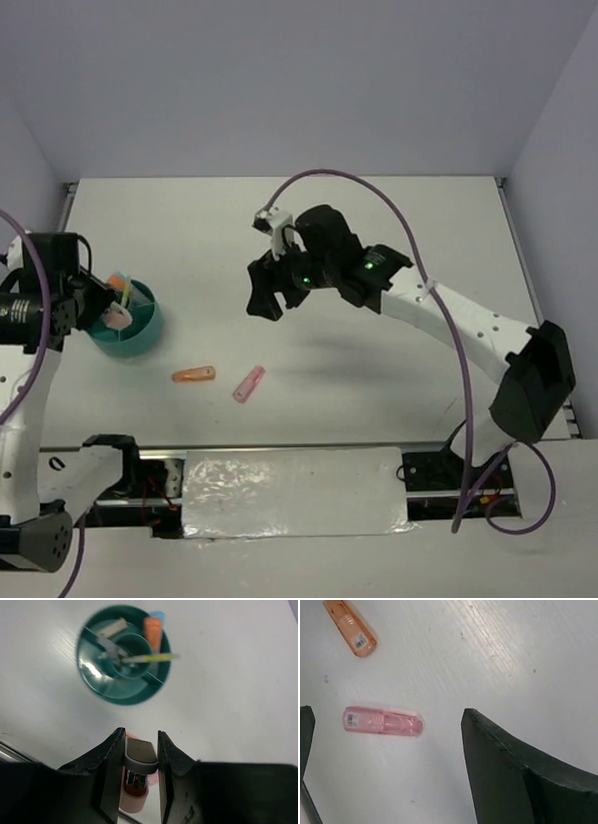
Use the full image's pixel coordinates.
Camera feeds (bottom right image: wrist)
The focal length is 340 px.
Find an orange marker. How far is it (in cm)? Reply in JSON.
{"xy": [349, 623], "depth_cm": 37.1}
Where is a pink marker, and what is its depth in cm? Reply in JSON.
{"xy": [381, 721], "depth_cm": 35.3}
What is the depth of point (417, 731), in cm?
34.7
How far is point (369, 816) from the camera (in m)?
0.362
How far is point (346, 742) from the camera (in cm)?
37.7
